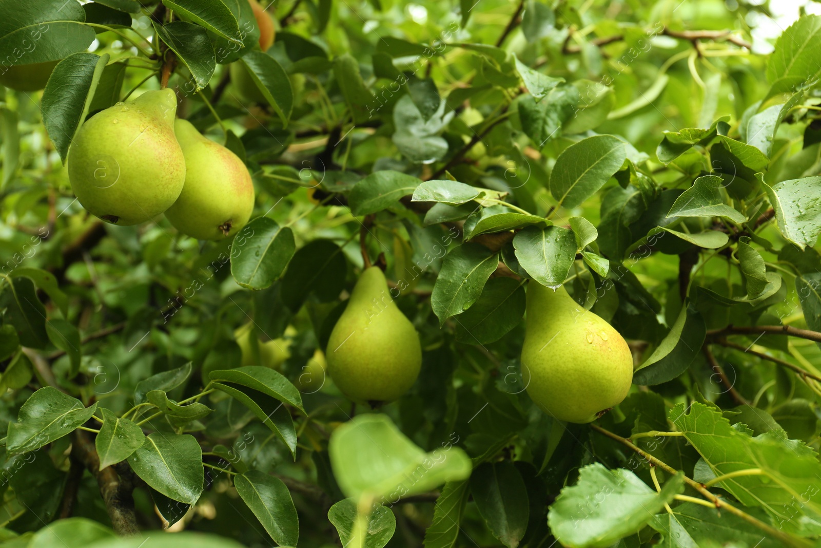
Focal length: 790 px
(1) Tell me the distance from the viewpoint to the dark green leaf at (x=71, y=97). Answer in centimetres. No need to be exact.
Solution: 52
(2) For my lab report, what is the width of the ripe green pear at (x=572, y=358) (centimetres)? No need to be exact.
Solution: 7
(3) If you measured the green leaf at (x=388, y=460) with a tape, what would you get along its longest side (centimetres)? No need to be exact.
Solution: 6
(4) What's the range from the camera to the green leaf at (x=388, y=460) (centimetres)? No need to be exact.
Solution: 31
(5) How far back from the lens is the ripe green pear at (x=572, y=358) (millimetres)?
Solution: 512
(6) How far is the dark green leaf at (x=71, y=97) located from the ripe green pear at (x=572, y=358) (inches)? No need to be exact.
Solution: 15
